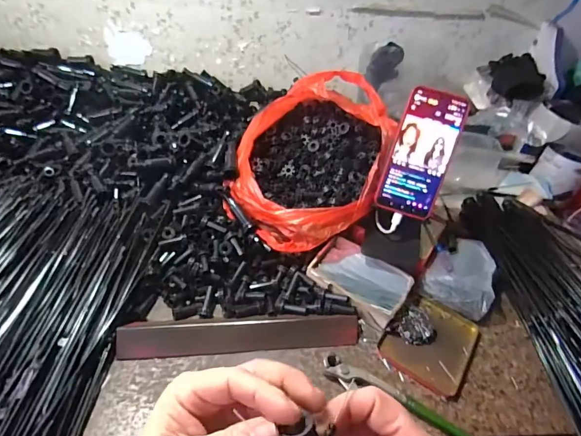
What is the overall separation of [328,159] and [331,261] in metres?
0.155

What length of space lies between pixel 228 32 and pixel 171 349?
589mm

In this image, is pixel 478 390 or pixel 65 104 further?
pixel 65 104

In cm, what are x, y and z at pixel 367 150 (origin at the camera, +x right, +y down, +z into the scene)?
(11.8, -10.3, 58.6)

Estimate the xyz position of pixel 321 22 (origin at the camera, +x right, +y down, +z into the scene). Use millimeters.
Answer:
(60, -376, 741)

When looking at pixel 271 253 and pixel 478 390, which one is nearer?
pixel 478 390

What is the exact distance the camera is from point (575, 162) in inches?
29.16

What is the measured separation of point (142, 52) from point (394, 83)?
19.28 inches

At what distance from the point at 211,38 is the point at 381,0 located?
1.083 ft

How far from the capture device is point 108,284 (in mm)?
473

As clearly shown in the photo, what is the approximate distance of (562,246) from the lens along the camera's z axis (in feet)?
2.121

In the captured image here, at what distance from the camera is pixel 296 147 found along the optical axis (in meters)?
0.606

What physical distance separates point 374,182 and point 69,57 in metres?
0.653

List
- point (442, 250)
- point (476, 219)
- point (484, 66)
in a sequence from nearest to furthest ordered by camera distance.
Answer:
point (442, 250), point (476, 219), point (484, 66)

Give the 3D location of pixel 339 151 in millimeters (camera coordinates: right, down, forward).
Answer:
(75, -101, 584)

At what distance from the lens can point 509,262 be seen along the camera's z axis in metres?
0.551

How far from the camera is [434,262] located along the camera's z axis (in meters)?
0.546

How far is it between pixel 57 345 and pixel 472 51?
2.861 feet

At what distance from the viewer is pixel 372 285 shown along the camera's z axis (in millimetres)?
530

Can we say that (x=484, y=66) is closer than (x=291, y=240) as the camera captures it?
No

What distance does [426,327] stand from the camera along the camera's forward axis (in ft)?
1.635

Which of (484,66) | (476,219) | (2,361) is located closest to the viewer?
(2,361)

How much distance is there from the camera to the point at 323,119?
61.8 cm
